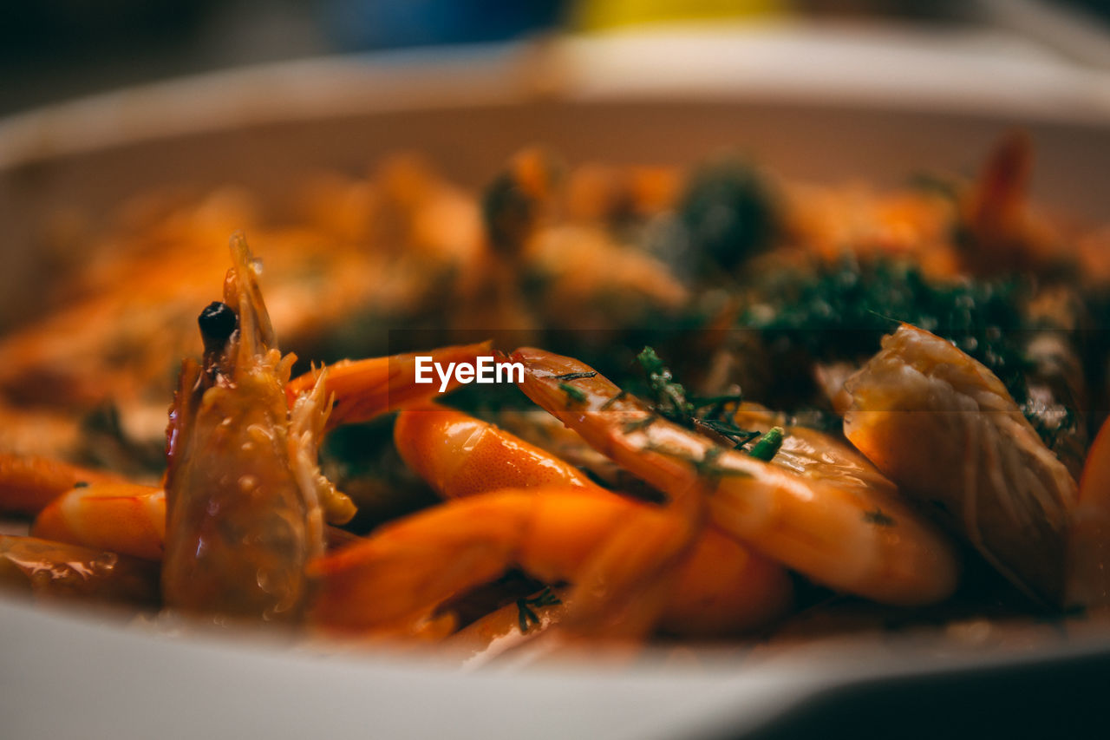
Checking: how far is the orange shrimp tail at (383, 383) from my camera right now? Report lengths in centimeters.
14.0 cm
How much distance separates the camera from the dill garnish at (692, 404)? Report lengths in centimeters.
14.3 cm
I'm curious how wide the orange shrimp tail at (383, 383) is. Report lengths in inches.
0.3 in
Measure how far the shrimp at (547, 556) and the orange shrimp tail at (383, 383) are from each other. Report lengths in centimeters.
3.7 cm
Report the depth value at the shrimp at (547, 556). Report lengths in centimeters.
12.4 cm
